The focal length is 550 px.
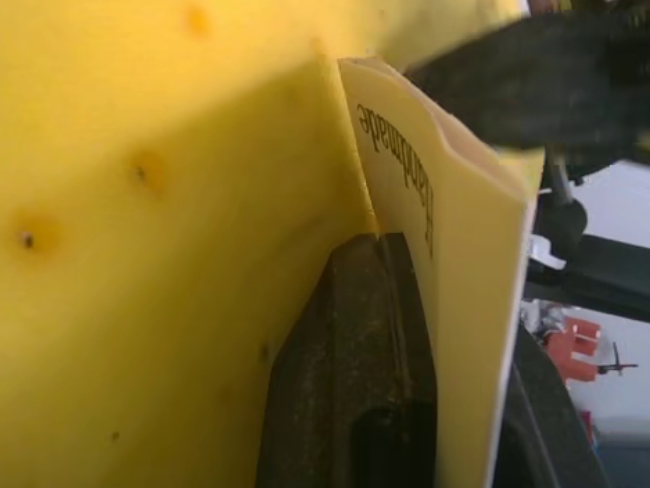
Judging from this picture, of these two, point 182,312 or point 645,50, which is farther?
point 645,50

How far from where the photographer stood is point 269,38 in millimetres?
91

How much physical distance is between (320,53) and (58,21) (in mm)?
55

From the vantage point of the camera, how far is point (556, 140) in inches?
4.87

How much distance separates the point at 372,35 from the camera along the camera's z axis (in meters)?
0.13

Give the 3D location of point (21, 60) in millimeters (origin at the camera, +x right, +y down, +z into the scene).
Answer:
(-32, -19, 57)

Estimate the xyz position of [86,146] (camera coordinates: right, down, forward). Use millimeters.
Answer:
(-27, -11, 62)

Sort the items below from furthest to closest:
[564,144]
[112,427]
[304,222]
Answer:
[564,144] > [304,222] > [112,427]

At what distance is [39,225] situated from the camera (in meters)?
0.06

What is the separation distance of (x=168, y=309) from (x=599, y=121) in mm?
109

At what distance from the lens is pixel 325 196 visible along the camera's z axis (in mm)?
101

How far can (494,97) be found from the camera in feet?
0.39

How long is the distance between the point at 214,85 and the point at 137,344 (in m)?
0.04

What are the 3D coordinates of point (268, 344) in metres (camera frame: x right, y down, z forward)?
(-0.008, 0.015, 0.081)

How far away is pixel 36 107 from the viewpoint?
0.06 metres

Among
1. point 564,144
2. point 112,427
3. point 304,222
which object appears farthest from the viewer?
point 564,144

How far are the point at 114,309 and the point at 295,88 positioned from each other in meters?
0.05

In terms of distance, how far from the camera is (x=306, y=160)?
3.84 inches

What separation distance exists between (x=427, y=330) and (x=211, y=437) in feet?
0.10

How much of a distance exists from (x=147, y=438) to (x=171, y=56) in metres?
0.05

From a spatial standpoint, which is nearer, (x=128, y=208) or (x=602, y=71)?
(x=128, y=208)

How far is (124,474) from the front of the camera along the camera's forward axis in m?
0.06

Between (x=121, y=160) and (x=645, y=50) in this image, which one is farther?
(x=645, y=50)
